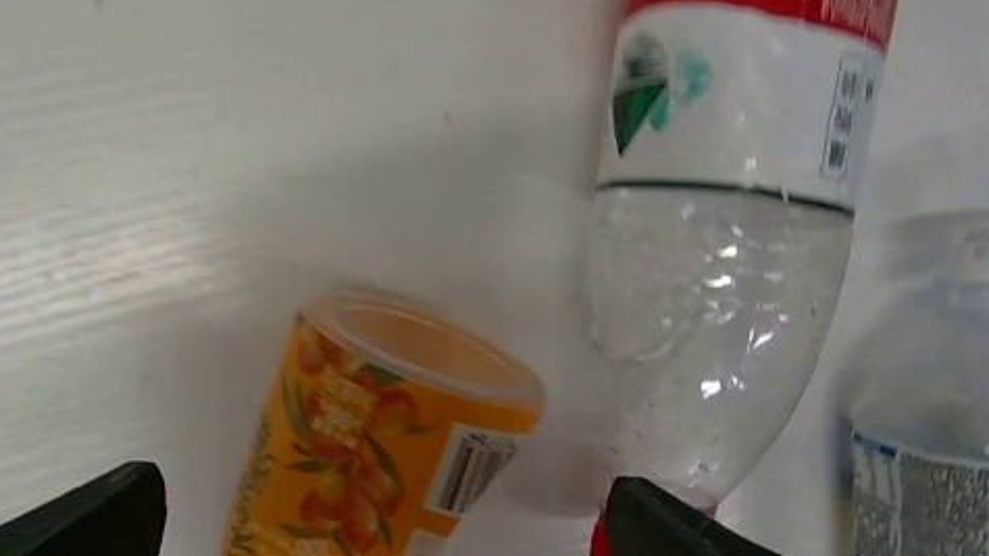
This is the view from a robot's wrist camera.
how much further forward from the fingertips to the bottle @ 754,34
I need it in mm. Answer: 88 mm
Check whether the bottle @ 754,34 lies right of the TCP. Answer: yes
